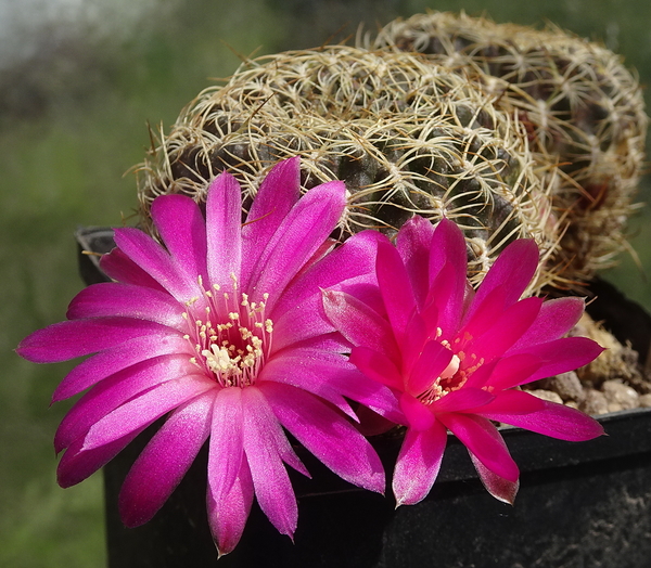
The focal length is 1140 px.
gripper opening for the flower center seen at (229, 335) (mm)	12
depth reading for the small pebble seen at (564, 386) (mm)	163
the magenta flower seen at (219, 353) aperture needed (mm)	44
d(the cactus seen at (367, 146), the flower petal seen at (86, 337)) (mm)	40
